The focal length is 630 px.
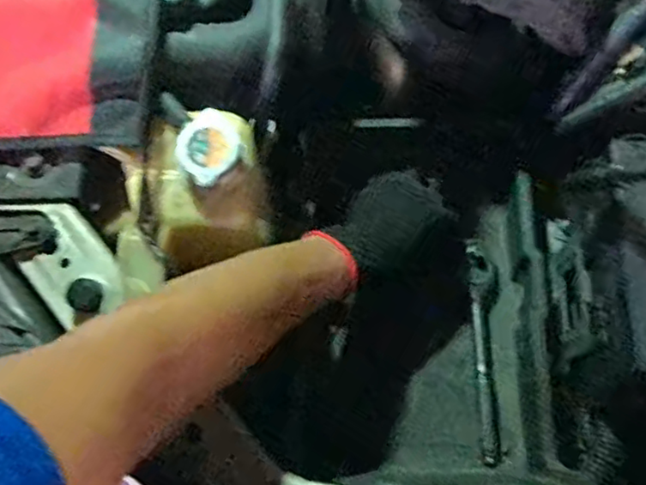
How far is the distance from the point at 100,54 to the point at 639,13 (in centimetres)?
40.7

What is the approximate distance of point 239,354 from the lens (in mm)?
374

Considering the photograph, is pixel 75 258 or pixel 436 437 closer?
pixel 75 258

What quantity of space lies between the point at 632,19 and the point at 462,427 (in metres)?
0.357

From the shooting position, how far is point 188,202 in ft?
1.500

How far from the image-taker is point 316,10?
660mm

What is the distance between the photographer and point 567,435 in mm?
480

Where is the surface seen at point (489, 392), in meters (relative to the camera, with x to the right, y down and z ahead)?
(0.146, 0.132, 0.550)

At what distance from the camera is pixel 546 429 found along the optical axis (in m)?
0.493

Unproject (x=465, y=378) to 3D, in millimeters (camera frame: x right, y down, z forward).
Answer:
(125, 120, 553)

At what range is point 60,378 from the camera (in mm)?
278

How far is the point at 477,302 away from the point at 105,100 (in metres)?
0.355

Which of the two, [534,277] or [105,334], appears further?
[534,277]

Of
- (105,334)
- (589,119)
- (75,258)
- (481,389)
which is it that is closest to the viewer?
(105,334)

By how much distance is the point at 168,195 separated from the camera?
1.492 feet

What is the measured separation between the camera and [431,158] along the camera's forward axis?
2.120ft

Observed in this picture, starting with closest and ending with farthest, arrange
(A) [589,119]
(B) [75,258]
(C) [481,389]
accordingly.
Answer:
(B) [75,258]
(A) [589,119]
(C) [481,389]

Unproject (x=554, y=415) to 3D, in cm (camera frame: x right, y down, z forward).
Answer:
(18.1, 13.5, 49.2)

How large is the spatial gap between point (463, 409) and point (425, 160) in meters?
0.251

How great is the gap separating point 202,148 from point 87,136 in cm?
9.2

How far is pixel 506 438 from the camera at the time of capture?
53.6 cm

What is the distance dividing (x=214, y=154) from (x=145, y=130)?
6.1 cm

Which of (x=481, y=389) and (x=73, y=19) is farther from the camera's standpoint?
(x=481, y=389)
